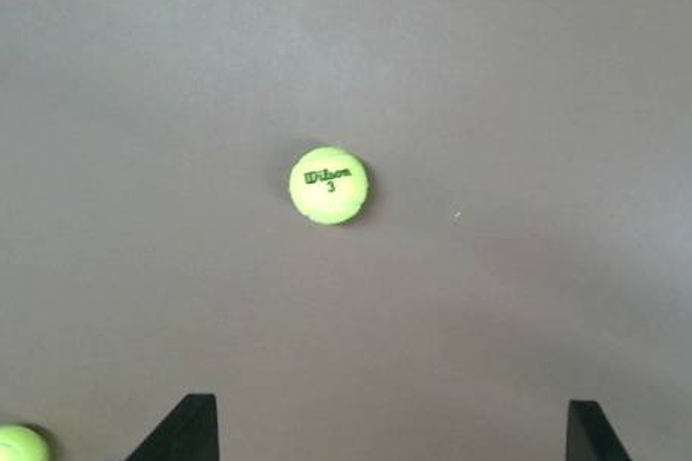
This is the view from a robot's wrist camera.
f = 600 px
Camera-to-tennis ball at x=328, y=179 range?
51.3 centimeters
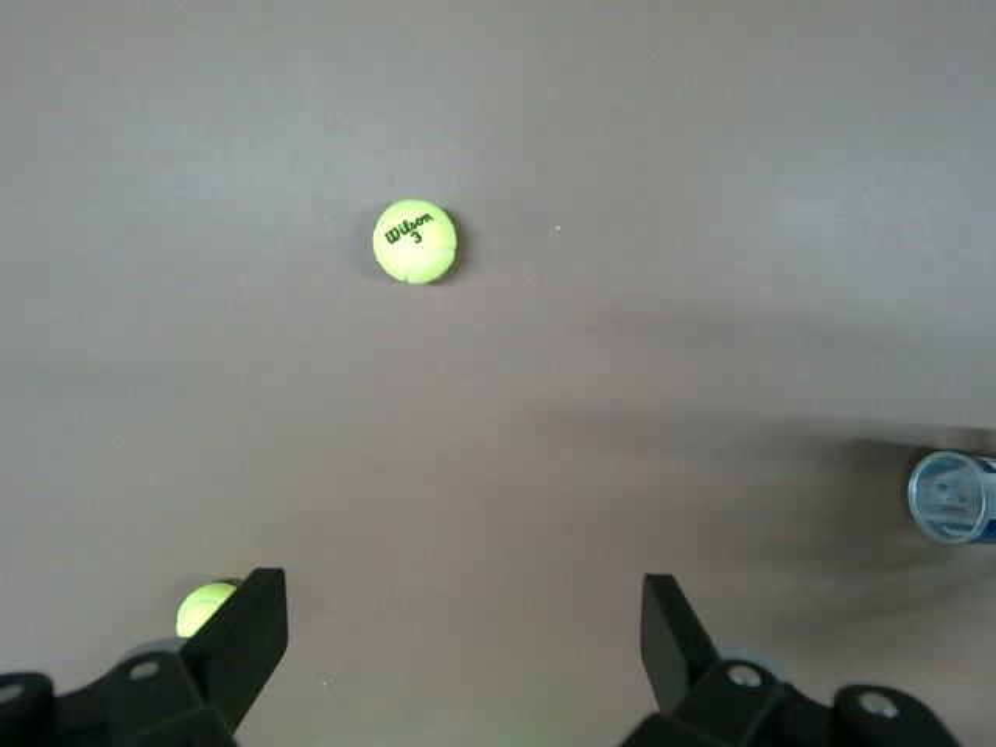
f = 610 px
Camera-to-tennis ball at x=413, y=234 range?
47.8 centimeters
